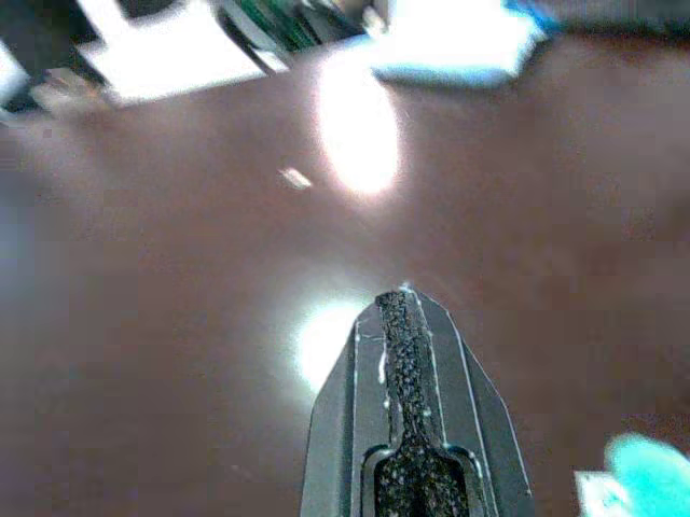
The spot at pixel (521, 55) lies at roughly 45.2 centimetres from the camera.
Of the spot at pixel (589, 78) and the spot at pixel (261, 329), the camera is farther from the spot at pixel (589, 78).
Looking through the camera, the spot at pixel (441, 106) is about 44.2 centimetres away.
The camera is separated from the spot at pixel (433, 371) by 7.9 centimetres.
